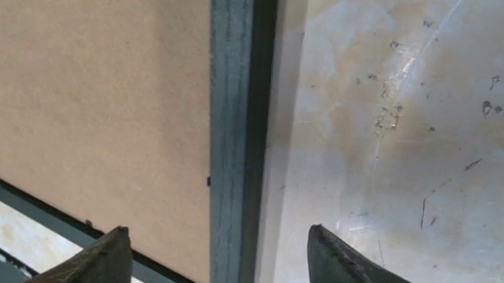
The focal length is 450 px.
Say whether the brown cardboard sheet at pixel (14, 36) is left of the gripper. Yes.
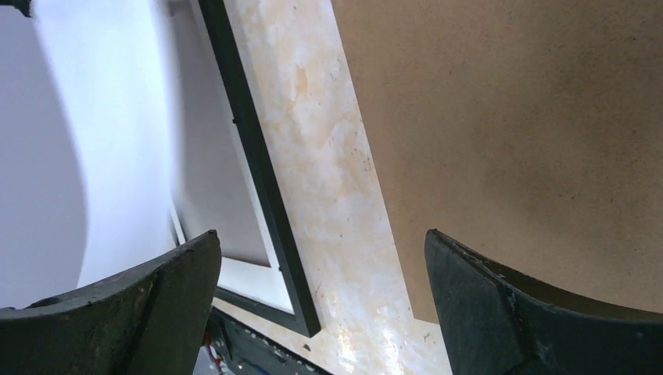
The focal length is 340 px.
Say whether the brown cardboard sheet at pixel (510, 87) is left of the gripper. No.
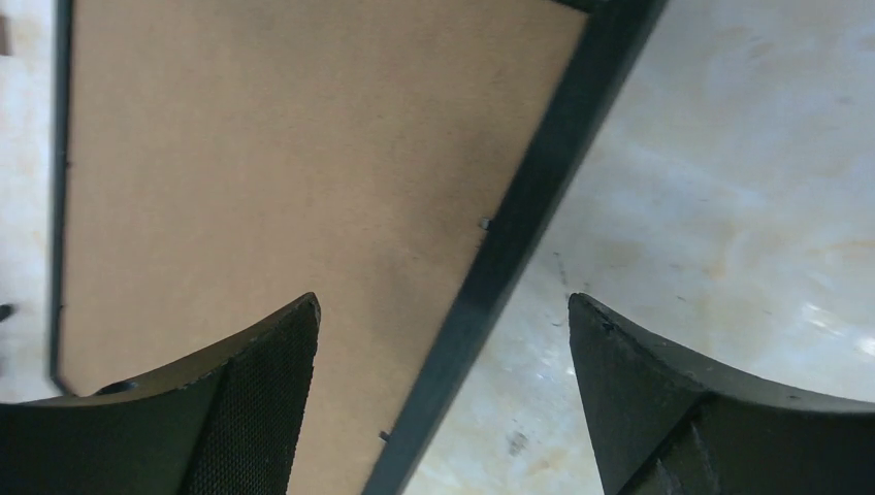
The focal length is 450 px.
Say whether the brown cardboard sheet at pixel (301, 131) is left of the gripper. Yes.
